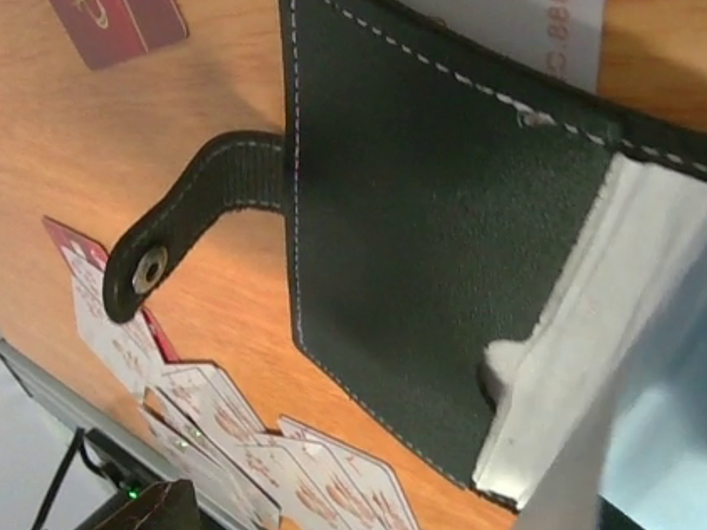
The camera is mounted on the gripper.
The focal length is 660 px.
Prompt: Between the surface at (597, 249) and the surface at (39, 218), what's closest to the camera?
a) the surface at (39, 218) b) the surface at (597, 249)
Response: b) the surface at (597, 249)

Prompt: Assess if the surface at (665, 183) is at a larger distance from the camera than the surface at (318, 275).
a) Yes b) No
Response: b) No

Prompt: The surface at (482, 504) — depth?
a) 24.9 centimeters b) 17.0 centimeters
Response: b) 17.0 centimeters

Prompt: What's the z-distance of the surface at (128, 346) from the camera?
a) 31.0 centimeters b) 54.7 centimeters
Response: a) 31.0 centimeters

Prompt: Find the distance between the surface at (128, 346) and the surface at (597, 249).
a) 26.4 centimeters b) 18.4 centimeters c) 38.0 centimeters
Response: a) 26.4 centimeters

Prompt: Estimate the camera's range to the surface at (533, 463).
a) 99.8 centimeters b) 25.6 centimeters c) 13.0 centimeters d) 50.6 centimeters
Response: c) 13.0 centimeters

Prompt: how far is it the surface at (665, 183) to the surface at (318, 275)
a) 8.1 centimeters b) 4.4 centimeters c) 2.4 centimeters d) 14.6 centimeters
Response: a) 8.1 centimeters

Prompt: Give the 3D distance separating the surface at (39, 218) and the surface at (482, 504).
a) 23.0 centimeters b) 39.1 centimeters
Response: a) 23.0 centimeters

